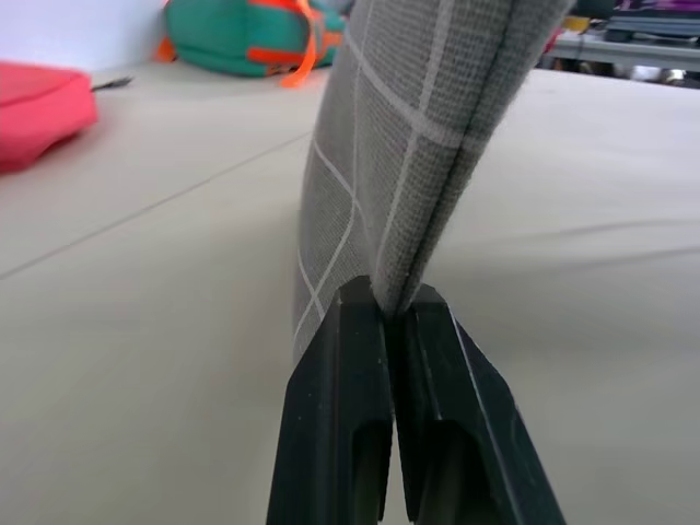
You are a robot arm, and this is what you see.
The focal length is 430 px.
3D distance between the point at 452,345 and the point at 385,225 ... 0.022 metres.
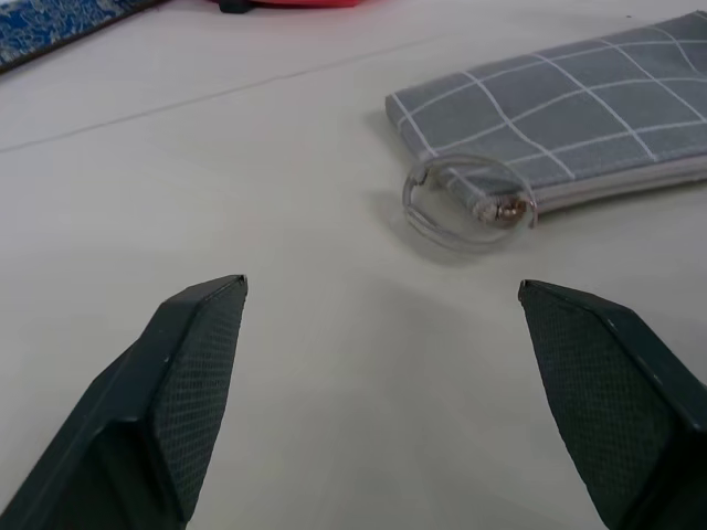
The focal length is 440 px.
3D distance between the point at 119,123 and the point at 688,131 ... 0.308 metres.
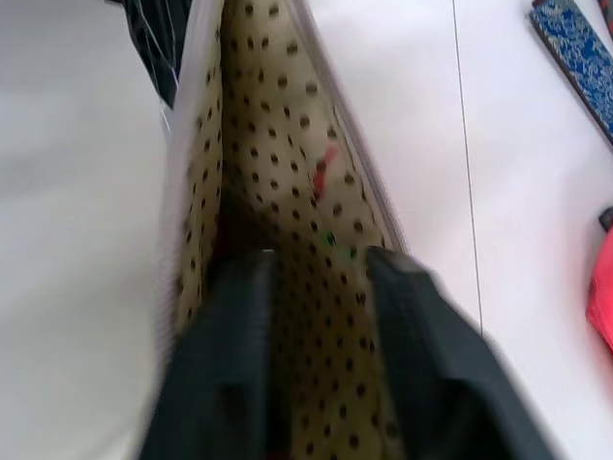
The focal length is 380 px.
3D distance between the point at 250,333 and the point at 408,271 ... 0.037 metres.
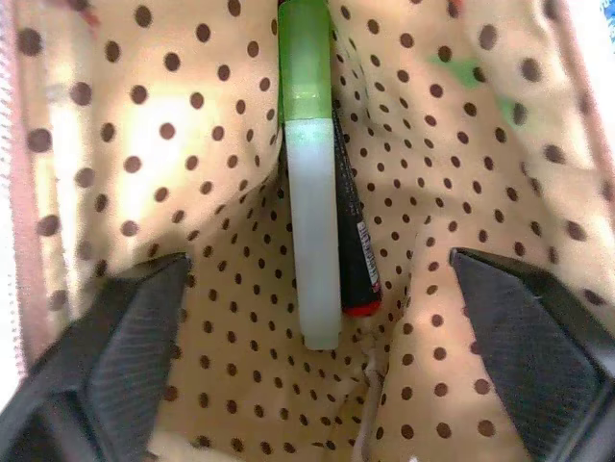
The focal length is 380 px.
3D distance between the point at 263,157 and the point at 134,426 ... 0.085 metres.
